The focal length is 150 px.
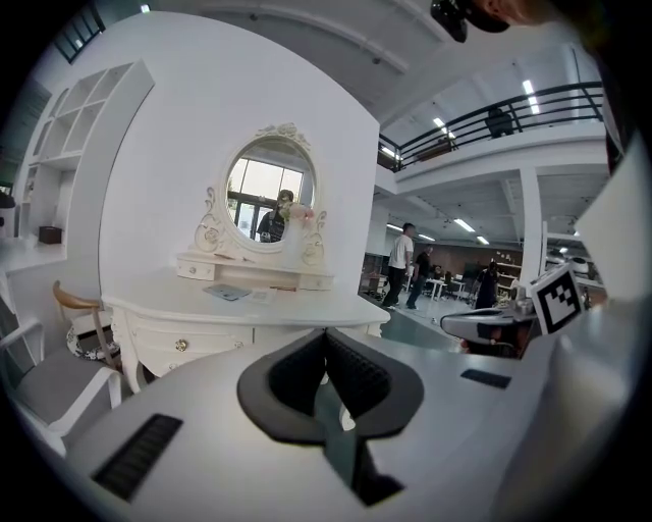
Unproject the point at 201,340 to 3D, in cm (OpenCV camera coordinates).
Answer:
(-32.9, 21.9, 31.5)

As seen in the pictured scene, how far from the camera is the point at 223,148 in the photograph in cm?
57.1

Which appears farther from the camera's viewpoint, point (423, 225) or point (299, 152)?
point (423, 225)

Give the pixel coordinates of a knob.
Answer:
[181,344]

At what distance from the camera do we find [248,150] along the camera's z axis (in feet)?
2.105

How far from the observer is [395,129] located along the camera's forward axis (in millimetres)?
2796

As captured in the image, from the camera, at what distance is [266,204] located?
0.735 m

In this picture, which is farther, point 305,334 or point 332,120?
point 332,120

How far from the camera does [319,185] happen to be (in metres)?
0.787

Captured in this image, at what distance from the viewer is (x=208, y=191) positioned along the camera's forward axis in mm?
582

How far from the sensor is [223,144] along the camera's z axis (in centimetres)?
56.7

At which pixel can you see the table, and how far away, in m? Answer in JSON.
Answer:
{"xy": [255, 306], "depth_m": 0.440}

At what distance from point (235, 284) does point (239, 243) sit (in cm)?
21.0

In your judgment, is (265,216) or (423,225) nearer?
(265,216)

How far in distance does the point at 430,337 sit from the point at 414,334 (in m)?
0.275

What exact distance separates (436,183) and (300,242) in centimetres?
272.1

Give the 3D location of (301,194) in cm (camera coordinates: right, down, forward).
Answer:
(-12.9, -34.8, 79.6)

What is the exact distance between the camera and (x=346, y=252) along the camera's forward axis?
93.7cm

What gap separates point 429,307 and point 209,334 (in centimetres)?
471.0
